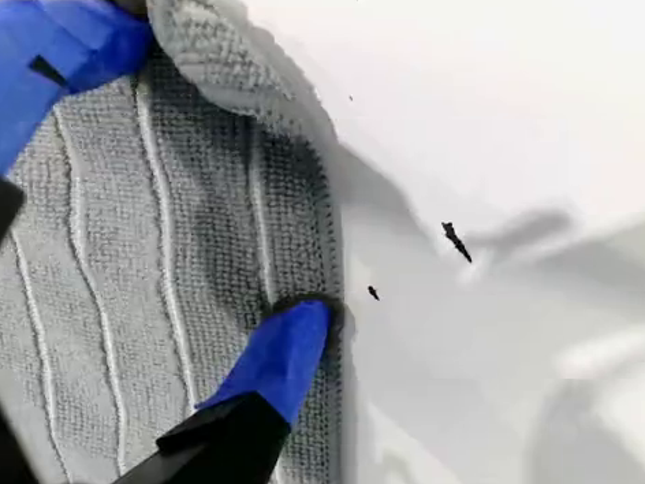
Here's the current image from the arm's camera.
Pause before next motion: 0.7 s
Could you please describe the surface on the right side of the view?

It is a smooth, shiny white surface with a few small black marks on it.

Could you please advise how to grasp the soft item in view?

Pinch it gently near an edge.

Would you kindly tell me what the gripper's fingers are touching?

The gripper's fingers are touching a grey cloth with pale stripes.

camera to the towel at <107, 276> distance pls
(Unit: centimetres)

17.5 cm.

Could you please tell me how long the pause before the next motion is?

The pause before the next motion is 0.7 s.

Based on this photo, what's the distance between the towel at <107, 276> and the point at <425, 339>? (Unit: centimetres)

9.3 cm.

